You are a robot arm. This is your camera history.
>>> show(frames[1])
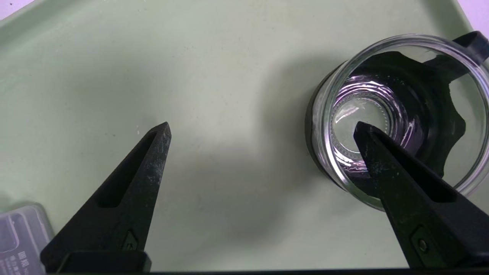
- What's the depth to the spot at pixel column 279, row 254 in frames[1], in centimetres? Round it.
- The spot at pixel column 279, row 254 in frames[1] sits about 15 centimetres away.
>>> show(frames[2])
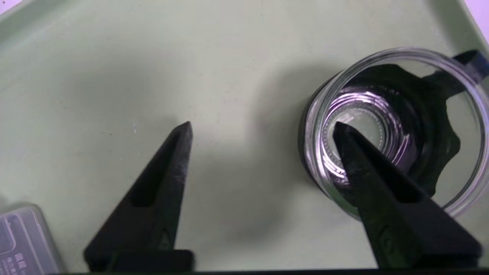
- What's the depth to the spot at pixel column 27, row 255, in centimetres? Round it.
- Its depth is about 14 centimetres.
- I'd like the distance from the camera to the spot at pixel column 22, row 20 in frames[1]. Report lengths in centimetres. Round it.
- Looks like 15 centimetres.
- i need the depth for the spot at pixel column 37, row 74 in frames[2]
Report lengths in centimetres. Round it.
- The camera is 15 centimetres from the spot at pixel column 37, row 74 in frames[2].
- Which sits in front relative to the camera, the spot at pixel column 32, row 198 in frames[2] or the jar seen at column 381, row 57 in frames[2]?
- Looks like the jar seen at column 381, row 57 in frames[2].
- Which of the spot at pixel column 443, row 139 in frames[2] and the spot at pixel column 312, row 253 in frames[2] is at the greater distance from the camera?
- It's the spot at pixel column 312, row 253 in frames[2].
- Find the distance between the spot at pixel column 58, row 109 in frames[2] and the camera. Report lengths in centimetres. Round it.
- 15 centimetres, roughly.
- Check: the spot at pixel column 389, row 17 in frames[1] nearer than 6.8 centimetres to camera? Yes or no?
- no
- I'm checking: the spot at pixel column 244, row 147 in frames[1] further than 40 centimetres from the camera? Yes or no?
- no
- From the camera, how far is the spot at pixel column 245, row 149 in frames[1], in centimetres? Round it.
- The depth is 15 centimetres.
